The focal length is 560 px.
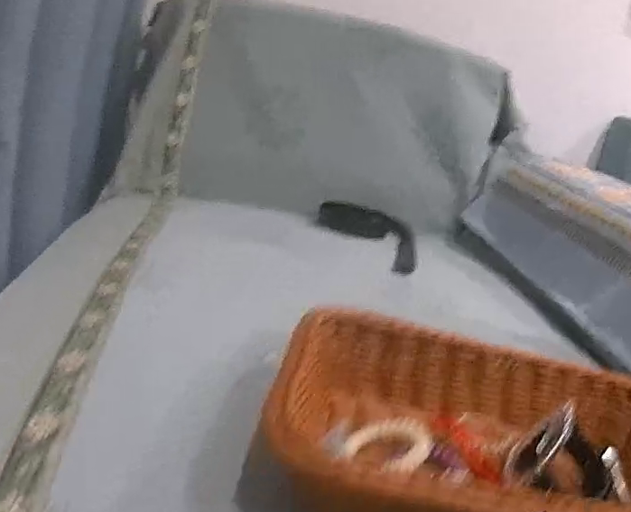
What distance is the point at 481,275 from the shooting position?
957 mm

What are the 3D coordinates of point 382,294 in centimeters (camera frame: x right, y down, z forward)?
(8.4, 4.8, 69.6)

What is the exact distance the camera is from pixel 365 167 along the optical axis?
1.18 metres

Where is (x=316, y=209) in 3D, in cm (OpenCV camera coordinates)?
(0.1, -9.7, 116.0)

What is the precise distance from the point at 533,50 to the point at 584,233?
74.4 cm

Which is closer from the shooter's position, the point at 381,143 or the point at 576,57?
the point at 381,143

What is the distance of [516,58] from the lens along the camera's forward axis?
4.395 ft

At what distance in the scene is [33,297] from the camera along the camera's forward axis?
0.54m

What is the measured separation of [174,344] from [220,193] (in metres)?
0.70

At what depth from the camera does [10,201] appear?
0.66 m

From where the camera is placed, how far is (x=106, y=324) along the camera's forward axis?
47.8 centimetres

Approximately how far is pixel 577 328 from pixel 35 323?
68.9 cm

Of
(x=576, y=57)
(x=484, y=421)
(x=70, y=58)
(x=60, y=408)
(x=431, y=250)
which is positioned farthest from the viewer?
(x=576, y=57)

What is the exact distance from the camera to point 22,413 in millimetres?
332

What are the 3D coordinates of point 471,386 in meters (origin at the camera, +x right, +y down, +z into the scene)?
(0.118, 0.097, 0.399)

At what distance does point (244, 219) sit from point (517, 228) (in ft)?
1.66

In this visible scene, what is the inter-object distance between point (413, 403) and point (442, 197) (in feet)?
2.83

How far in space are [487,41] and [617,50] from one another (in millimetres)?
406

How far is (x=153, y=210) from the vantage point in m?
0.97

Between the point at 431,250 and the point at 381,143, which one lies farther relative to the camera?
the point at 381,143

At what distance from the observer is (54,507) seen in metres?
0.26

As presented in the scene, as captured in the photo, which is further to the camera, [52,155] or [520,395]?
[52,155]

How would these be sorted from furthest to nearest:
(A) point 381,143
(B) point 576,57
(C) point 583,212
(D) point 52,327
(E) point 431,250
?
(B) point 576,57, (A) point 381,143, (E) point 431,250, (C) point 583,212, (D) point 52,327
